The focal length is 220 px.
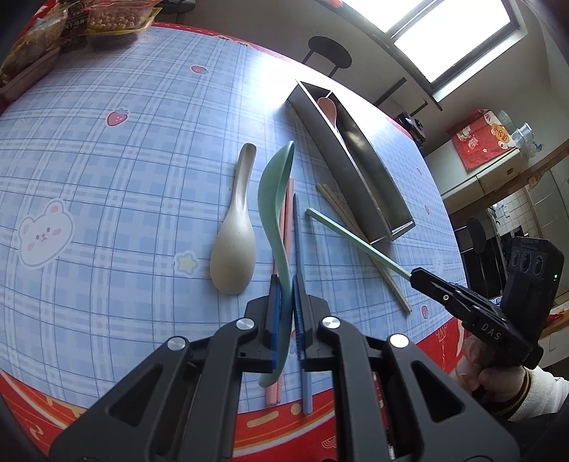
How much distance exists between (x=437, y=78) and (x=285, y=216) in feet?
6.583

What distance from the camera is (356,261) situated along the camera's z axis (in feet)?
0.829

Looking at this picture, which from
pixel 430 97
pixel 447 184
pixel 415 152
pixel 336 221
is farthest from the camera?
pixel 447 184

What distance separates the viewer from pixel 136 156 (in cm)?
16.2

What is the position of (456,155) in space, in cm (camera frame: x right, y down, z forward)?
(149.2, -63.6, 139.7)

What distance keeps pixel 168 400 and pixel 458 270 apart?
2.215 ft

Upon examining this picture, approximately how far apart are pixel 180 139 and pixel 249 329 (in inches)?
7.82

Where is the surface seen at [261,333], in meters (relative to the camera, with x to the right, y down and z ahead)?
(-0.009, 0.040, 0.077)

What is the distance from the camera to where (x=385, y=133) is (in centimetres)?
51.8

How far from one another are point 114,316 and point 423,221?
0.531 m

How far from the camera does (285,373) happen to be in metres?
0.158

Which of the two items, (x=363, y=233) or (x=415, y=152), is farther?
(x=415, y=152)

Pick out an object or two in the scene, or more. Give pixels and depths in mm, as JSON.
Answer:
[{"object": "green spoon", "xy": [274, 192], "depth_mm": 114}]

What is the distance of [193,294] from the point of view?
150mm

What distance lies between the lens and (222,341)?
0.068 metres

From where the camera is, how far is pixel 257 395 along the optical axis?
0.139m

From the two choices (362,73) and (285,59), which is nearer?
(285,59)

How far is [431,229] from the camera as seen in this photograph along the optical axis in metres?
0.433
